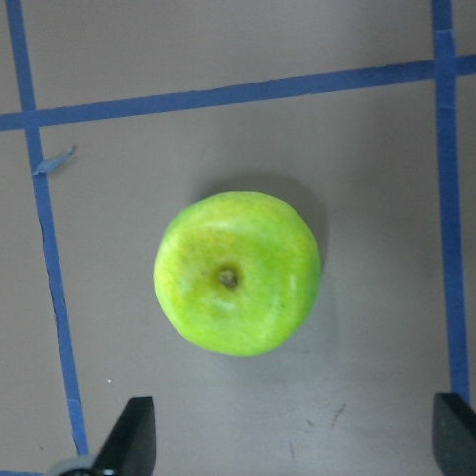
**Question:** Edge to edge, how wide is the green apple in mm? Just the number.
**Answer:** 76

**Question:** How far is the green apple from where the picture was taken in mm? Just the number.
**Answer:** 204

